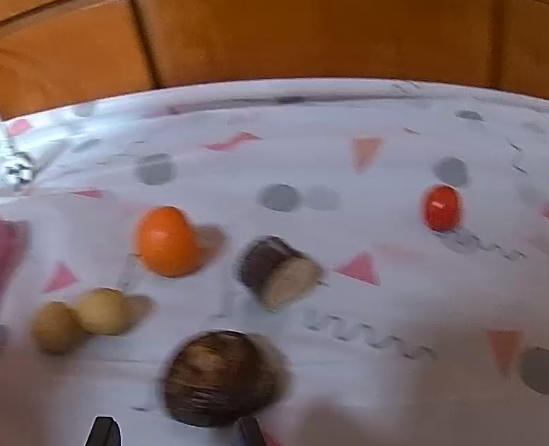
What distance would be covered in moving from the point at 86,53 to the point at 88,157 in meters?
0.14

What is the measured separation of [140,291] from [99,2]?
35.3 centimetres

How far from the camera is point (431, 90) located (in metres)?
0.43

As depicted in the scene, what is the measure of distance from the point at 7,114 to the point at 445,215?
0.51 meters

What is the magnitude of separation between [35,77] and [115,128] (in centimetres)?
14.0

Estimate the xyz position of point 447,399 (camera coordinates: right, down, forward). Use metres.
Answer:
(0.084, 0.075, 0.172)

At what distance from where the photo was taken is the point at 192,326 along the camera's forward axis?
0.693ft

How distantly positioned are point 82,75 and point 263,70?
0.21 m

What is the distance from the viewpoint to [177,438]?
157 mm

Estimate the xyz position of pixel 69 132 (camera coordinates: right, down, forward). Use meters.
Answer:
(-0.225, -0.113, 0.436)

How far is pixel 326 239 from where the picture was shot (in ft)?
0.89

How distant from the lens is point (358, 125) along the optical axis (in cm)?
39.2

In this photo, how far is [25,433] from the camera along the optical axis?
152 millimetres

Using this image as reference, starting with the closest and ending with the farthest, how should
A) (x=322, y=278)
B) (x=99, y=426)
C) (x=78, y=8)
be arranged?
(x=99, y=426) → (x=322, y=278) → (x=78, y=8)

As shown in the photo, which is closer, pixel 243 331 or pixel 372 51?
pixel 243 331

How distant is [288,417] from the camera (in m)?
0.17

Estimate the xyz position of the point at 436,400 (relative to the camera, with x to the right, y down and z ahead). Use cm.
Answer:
(7.8, 7.5, 17.2)

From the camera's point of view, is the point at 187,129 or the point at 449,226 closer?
the point at 449,226

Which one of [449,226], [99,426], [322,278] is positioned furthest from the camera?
[449,226]

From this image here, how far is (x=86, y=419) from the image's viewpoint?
16.2 cm

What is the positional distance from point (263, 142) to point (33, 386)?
23.5 cm

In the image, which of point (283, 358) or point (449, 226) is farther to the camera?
point (449, 226)

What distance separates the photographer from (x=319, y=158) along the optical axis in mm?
321
